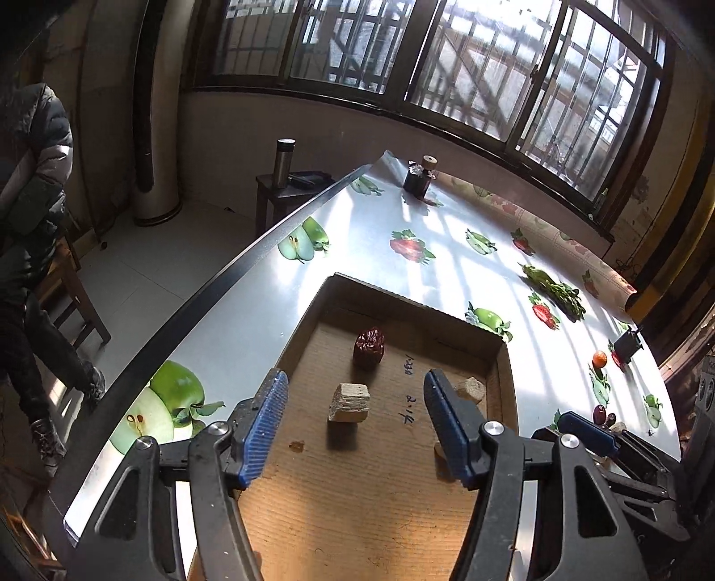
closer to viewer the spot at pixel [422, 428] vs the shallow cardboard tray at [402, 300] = the spot at pixel [422, 428]
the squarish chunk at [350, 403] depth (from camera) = 7.2 inches
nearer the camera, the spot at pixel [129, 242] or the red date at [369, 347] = the red date at [369, 347]
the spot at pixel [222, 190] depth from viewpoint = 59.7 inches
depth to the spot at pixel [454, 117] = 42.0 inches
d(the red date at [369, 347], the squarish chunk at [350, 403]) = 2.2 inches
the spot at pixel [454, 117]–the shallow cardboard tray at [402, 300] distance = 50.4 inches
